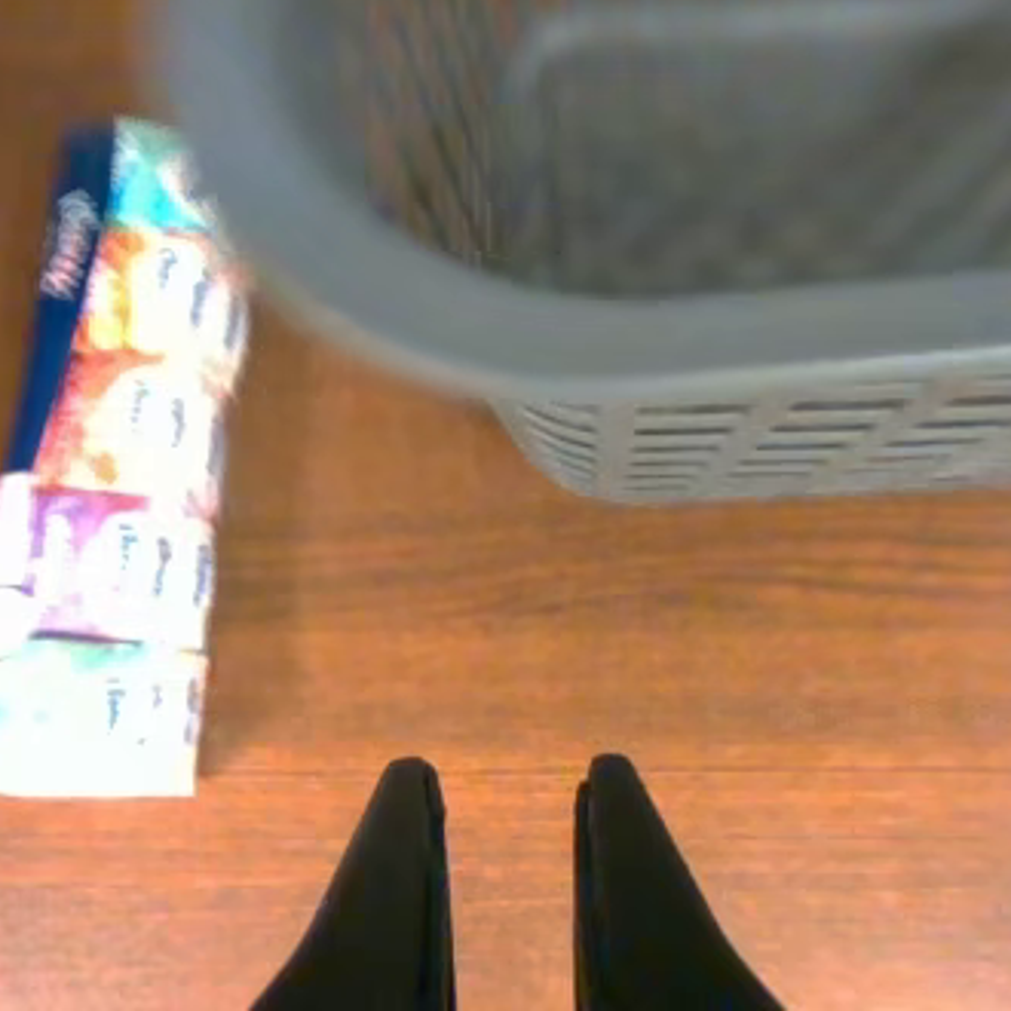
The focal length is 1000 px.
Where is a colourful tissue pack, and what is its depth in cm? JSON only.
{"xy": [81, 684], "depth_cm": 34.0}
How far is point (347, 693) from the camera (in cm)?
39.8
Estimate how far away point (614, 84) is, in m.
0.441
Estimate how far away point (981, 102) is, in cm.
44.0
